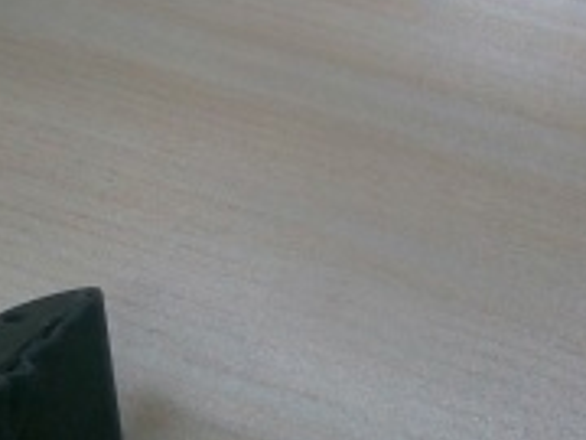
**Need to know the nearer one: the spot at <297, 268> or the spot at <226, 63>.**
The spot at <297, 268>

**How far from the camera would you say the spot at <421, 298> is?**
10.8 centimetres

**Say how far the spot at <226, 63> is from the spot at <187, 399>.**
6.3 centimetres

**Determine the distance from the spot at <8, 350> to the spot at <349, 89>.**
7.8 centimetres

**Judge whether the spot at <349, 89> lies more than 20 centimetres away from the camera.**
No

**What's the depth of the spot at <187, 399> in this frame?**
10.5 centimetres

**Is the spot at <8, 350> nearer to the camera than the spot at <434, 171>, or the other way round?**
The spot at <8, 350>

